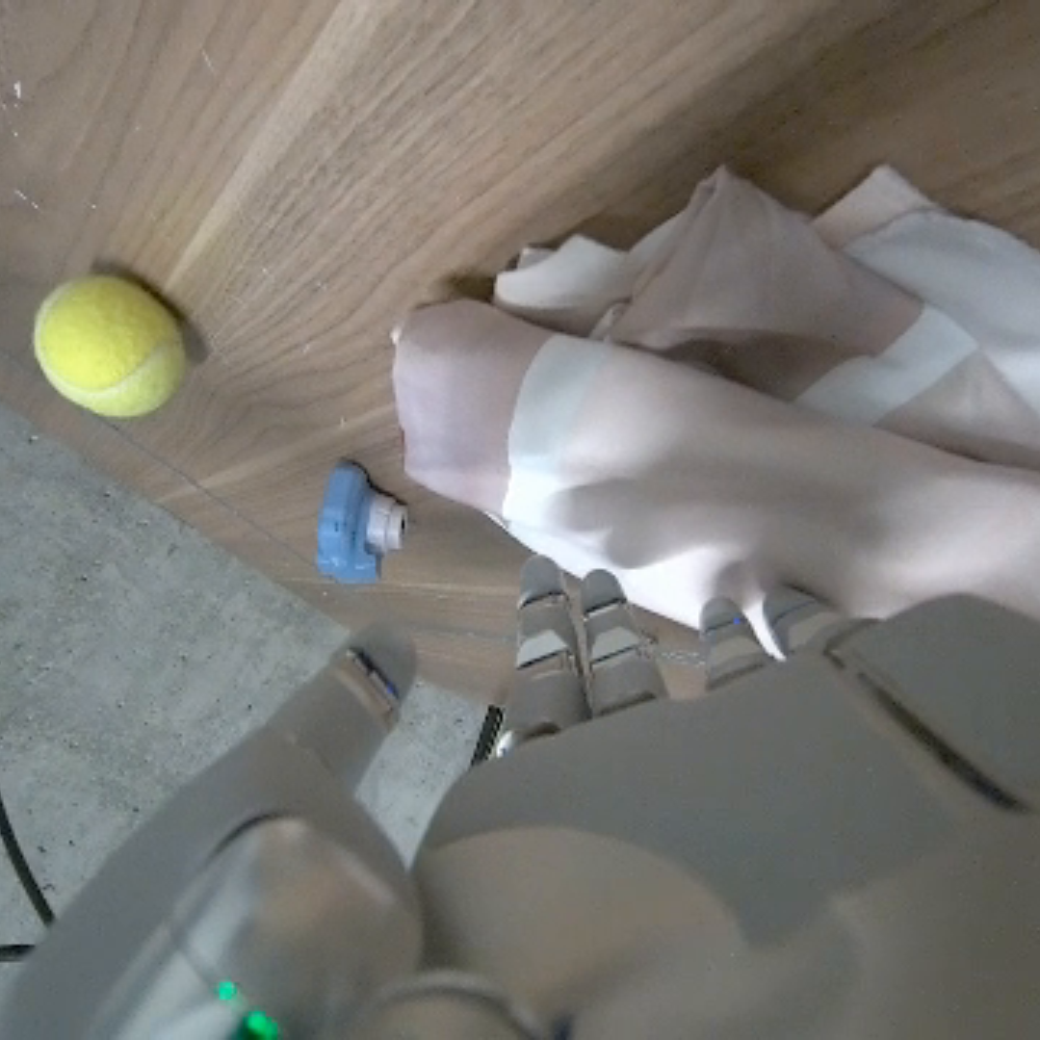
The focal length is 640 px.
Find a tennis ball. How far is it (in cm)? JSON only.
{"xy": [111, 336], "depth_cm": 37.1}
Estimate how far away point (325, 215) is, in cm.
25.3
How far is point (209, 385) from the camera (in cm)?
47.0
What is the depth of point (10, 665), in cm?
99.4
